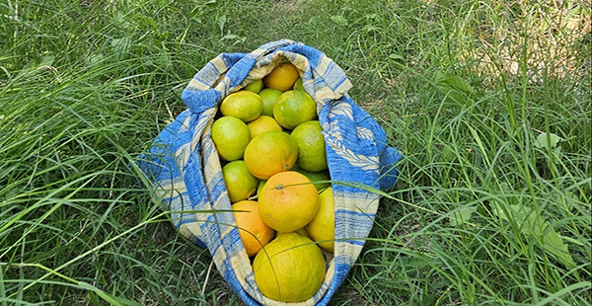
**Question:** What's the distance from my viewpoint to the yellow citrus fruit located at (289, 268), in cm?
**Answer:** 73.9 cm or so.

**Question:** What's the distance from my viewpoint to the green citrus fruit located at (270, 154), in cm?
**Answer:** 80.3 cm or so.

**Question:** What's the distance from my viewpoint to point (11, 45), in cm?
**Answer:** 101.1 cm or so.

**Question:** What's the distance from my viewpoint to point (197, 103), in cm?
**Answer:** 89.7 cm or so.

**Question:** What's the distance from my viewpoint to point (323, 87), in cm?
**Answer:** 91.5 cm or so.

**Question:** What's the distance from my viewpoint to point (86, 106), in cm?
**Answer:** 85.7 cm or so.

